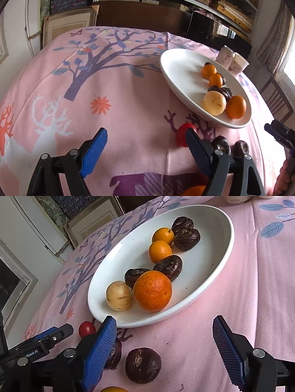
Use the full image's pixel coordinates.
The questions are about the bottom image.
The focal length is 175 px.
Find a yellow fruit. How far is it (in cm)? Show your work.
Pixel: (118, 295)
Opposite edges: (118, 280), (118, 310)
Size in pixels = 310 − 280 = 30 px
Actual size ≈ 4.1 cm
Distance = focal length × actual size / size in pixels = 175 × 4.1 / 30 = 23.9 cm
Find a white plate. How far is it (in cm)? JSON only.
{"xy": [209, 262], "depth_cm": 22.7}
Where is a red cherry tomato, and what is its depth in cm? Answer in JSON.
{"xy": [86, 328], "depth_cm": 23.6}
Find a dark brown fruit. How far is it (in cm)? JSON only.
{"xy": [142, 364], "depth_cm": 15.6}
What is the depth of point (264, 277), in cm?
17.1
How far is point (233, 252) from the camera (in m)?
0.224
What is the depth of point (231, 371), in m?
0.075
